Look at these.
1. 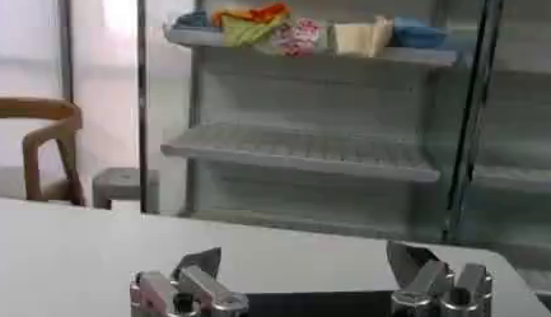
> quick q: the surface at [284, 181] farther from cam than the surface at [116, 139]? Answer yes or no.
No
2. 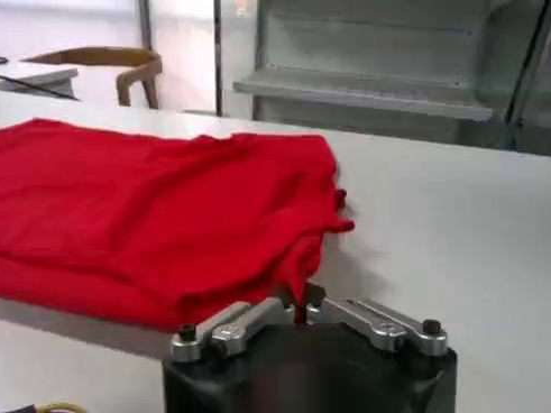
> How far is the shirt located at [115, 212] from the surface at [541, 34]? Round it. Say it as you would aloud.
One hundred nineteen centimetres
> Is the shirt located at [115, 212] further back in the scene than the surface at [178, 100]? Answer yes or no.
No
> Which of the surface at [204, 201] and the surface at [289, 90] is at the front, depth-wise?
The surface at [204, 201]
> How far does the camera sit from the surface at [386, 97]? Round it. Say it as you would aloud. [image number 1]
One hundred sixty-one centimetres
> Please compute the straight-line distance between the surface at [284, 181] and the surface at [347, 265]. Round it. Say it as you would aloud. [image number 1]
One hundred sixteen centimetres
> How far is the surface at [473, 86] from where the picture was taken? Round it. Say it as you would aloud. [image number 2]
One hundred forty-eight centimetres
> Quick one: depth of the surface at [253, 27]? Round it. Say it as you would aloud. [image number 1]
One hundred twenty-six centimetres
